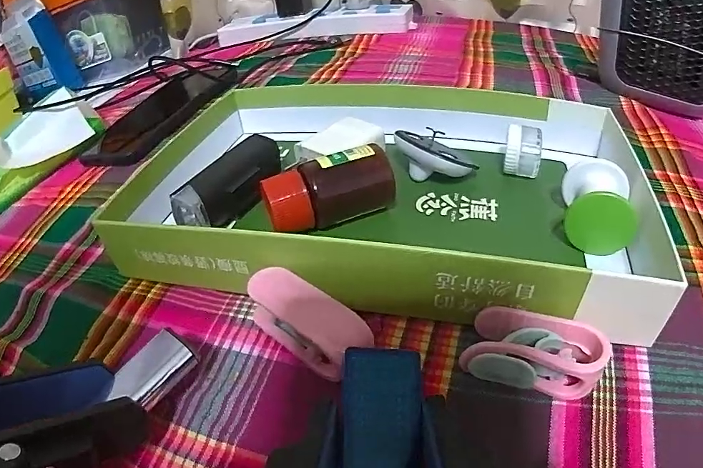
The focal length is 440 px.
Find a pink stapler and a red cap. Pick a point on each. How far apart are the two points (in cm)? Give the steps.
Pink stapler: pixel (295, 314), depth: about 14.2 cm
Red cap: pixel (287, 201), depth: about 17.6 cm
Gap across the image: about 4.6 cm
Depth gap = 17.6 - 14.2 = 3.4 cm
Total distance = sqrt(gap across the image^2 + depth gap^2) = sqrt(4.6^2 + 3.4^2) = 5.7 cm
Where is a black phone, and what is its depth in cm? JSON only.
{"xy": [188, 91], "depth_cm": 34.1}
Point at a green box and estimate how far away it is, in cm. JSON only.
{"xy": [628, 294], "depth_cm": 12.7}
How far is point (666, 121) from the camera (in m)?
0.276
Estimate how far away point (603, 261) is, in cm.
17.5
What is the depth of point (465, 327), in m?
0.161
